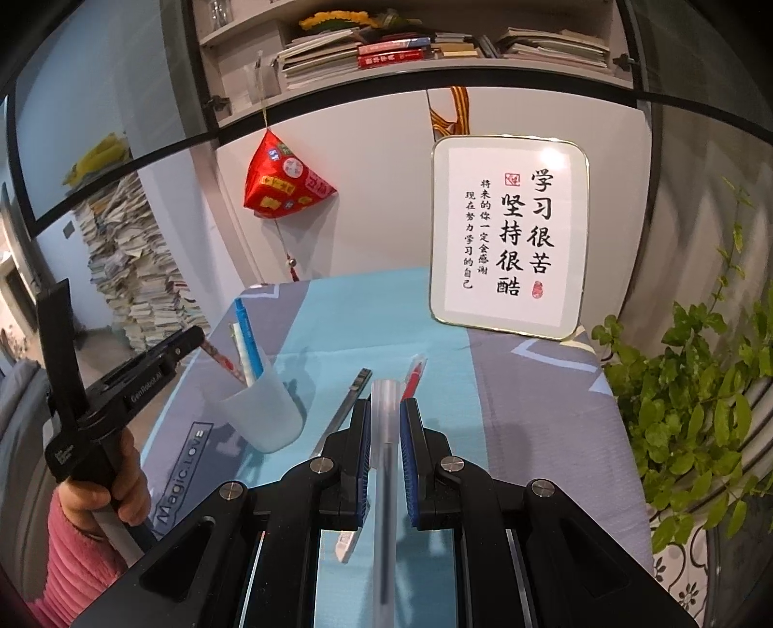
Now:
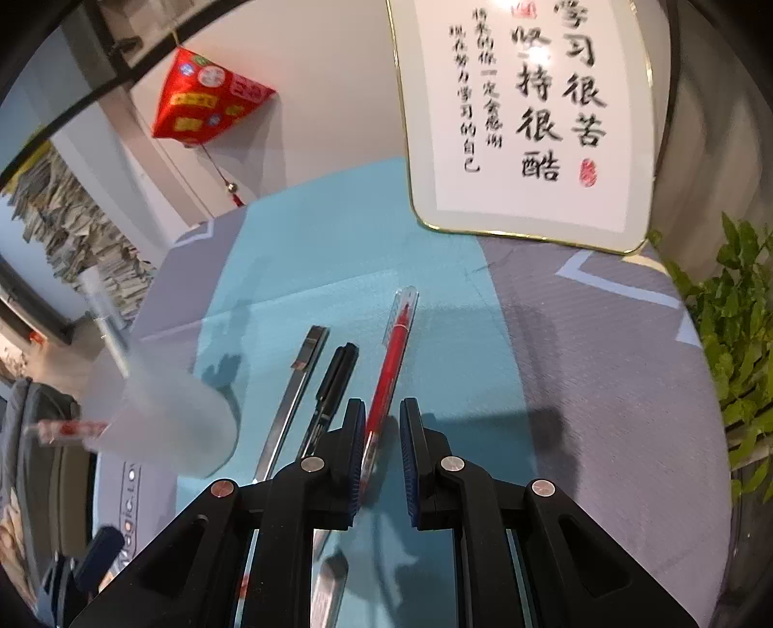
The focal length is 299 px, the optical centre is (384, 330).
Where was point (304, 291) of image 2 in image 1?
[355, 348]
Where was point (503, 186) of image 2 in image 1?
[484, 298]
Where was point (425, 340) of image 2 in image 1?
[428, 383]
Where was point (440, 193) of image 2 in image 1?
[447, 299]
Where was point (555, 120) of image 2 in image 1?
[520, 257]
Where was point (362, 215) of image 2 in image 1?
[396, 306]
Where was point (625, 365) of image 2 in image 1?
[548, 403]
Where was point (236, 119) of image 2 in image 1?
[304, 206]
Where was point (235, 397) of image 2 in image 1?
[302, 404]
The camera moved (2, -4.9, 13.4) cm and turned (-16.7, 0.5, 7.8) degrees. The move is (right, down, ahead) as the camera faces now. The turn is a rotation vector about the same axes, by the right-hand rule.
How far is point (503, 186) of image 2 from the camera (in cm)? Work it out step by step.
Match in image 1: (484, 298)
Lens distortion: too large to triangulate
Depth: about 18.3 cm
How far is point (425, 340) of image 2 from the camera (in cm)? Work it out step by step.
Match in image 1: (428, 383)
Lens distortion: small
Without the rotation = (428, 383) rotated by (16.7, -0.5, -7.8) degrees = (426, 289)
Shift in y = 289 - 340 = -51 px
Pixels from centre = 289 - 330 = -41 px
Depth = (focal length * move down - pixels from centre * move ahead) / shift = (299 * (-4.9) - (-41) * 13.4) / (-51) = (-1465.1 - (-549.4)) / (-51) = -915.7 / (-51) = 18.0 cm
